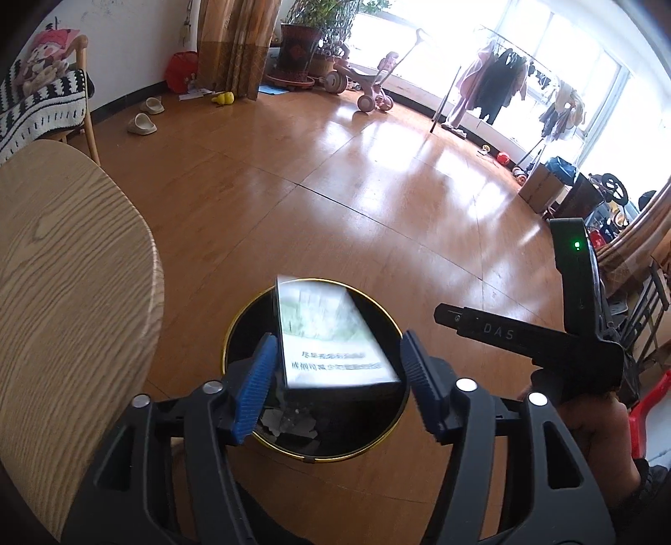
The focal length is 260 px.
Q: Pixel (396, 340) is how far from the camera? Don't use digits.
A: Thirty-four centimetres
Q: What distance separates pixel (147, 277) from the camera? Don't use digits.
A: Ten centimetres
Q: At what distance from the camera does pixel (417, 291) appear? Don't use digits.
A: Seventy-five centimetres
